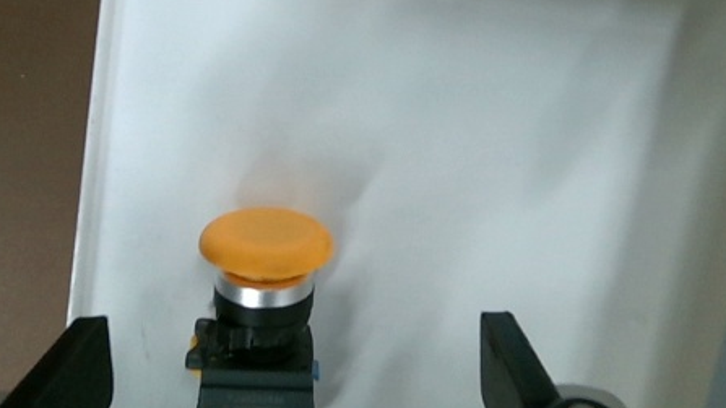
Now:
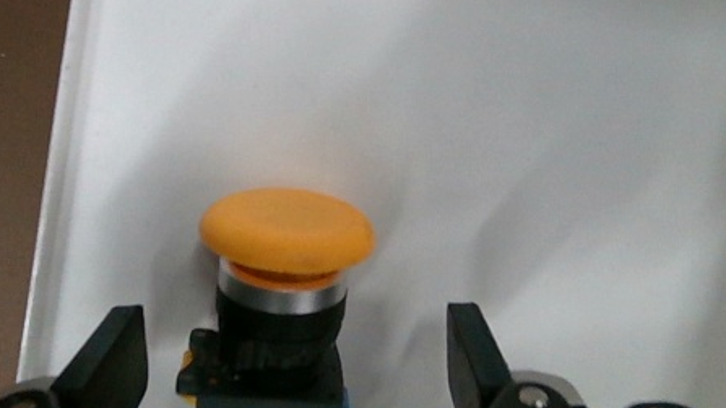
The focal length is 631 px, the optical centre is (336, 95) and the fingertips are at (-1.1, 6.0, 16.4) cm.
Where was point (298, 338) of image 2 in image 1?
[276, 324]
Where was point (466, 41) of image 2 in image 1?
[406, 84]
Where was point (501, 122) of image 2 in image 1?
[436, 144]
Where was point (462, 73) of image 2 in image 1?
[403, 109]
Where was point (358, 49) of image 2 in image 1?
[320, 95]
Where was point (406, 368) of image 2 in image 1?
[368, 342]
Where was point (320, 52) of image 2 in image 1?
[290, 99]
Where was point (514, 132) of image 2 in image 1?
[447, 150]
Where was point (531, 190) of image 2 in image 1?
[464, 195]
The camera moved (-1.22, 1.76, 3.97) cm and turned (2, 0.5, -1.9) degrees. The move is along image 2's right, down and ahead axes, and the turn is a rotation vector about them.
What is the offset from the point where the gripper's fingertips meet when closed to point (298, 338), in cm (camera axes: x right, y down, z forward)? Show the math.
In image 1: (276, 324)
Lens distortion: small
With the camera's turn undone = (276, 324) rotated by (-2, -0.5, 1.9) degrees = (262, 347)
Disparity in x = 262 - 298 = -36 px
Pixels from centre = 262 - 336 = -74 px
Depth = (focal length · move right - pixels from centre · move ahead) / disparity = (631 · (-1.22) - (-74) · 3.97) / (-36) = (-769.82 - (-293.78)) / (-36) = -476.04 / (-36) = 13.2 cm
Right of the camera = (x - centre x) · depth / focal length = (298 - 336) · 13.2 / 631 = -0.8 cm
Down from the camera = (y - centre y) · depth / focal length = (338 - 95) · 13.2 / 631 = 5.1 cm
From the fingertips = (right, down, depth) - fingertips = (-0.8, 5.1, 13.2) - (-1.1, 6.0, 16.4) = (0.3, -0.9, -3.2) cm
Between the fingers? maybe
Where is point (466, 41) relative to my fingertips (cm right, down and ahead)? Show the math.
In image 1: (406, 84)
Lens distortion: small
With the camera's turn undone = (406, 84) rotated by (-2, -0.5, 1.9) degrees = (400, 108)
Disparity in y = 108 - 41 = 67 px
Pixels from centre = 108 - 95 = 13 px
Depth = (focal length · move down - pixels from centre · move ahead) / disparity = (631 · 1.76 - 13 · 3.97) / 67 = (1110.56 - 51.61) / 67 = 1058.95 / 67 = 15.8 cm
Right of the camera = (x - centre x) · depth / focal length = (466 - 336) · 15.8 / 631 = 3.3 cm
Down from the camera = (y - centre y) · depth / focal length = (41 - 95) · 15.8 / 631 = -1.4 cm
From the fingertips = (right, down, depth) - fingertips = (3.3, -1.4, 15.8) - (-1.1, 6.0, 16.4) = (4.4, -7.4, -0.6) cm
Between the fingers? no
